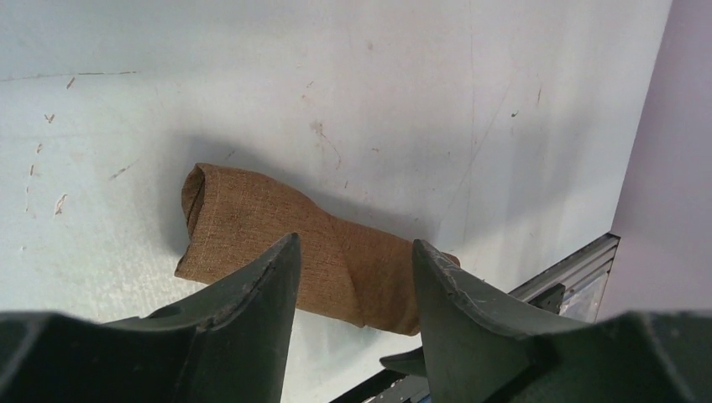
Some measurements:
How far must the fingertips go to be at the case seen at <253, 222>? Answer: Approx. 9.5 cm.
